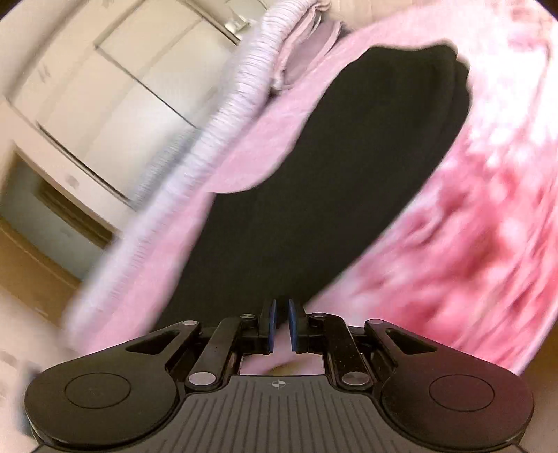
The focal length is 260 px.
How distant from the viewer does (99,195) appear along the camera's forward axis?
1.90 metres

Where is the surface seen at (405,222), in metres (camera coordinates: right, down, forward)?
(0.088, -0.013, 0.165)

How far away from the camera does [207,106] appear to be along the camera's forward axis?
1946 millimetres

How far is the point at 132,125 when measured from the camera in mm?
1780

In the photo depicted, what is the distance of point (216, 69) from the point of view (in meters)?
1.83

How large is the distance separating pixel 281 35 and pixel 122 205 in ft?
6.50

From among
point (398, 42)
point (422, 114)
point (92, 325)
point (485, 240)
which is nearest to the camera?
point (485, 240)

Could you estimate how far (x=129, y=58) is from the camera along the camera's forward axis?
151.1cm

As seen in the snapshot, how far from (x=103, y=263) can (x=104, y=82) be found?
69.60 inches

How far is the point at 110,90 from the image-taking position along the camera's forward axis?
1.57 metres

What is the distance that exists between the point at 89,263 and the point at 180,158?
2942 millimetres

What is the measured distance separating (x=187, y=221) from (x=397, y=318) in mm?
570

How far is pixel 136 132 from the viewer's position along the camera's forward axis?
1.82 meters

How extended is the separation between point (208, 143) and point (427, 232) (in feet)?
2.57

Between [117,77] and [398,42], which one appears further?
[117,77]

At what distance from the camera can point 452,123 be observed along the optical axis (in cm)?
16.6

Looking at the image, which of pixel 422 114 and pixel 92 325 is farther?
pixel 92 325

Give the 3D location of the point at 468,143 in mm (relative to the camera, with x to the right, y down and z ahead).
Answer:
(148, -77, 153)

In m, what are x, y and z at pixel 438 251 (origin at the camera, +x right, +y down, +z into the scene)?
(0.098, 0.006, 0.138)

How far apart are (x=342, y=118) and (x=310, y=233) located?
14.1 cm

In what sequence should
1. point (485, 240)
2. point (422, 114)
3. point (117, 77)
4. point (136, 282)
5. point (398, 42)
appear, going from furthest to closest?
point (117, 77) > point (136, 282) > point (398, 42) > point (422, 114) > point (485, 240)

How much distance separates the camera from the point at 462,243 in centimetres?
12.9

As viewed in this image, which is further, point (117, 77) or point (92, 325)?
point (117, 77)
